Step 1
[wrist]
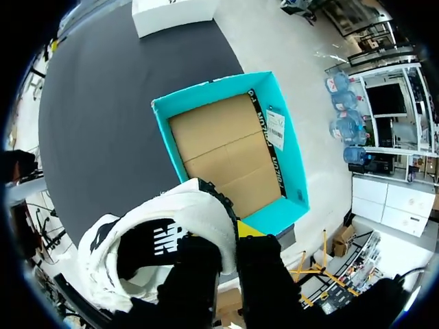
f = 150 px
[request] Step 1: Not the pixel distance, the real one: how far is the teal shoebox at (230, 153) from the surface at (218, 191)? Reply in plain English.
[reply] I get 4.8 inches.
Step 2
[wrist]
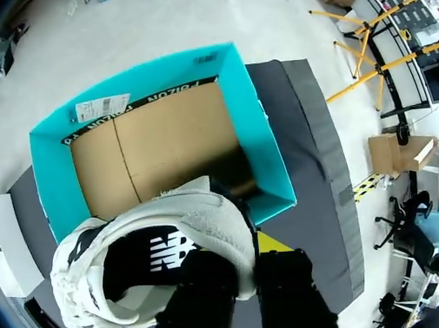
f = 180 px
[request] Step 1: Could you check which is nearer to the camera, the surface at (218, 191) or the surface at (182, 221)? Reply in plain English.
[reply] The surface at (182, 221), I think.
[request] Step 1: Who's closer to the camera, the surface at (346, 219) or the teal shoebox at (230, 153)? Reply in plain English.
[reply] The nearer one is the teal shoebox at (230, 153).
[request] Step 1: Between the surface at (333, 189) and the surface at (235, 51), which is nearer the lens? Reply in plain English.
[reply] The surface at (235, 51) is nearer.
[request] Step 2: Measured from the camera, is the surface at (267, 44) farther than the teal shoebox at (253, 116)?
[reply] yes
